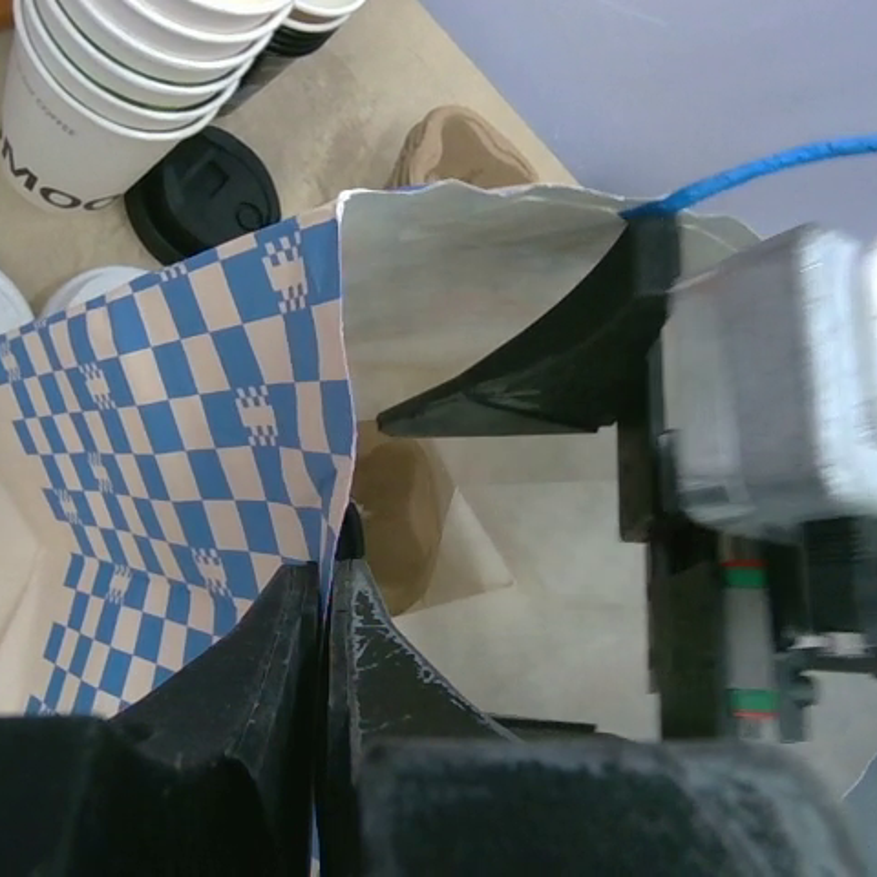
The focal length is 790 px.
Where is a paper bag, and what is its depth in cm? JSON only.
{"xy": [170, 443], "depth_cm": 16.8}
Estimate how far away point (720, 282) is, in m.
0.118
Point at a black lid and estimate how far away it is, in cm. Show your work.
Pixel: (203, 200)
Opposite edges: (131, 219), (263, 166)
Size in the image = √((263 − 131)² + (219 − 166)²) = 142 px
Actual size ≈ 8.2 cm
Distance from the camera = focal length × actual size / size in the image = 790 × 8.2 / 142 = 45.6 cm
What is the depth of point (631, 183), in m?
0.701
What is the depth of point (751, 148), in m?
0.629
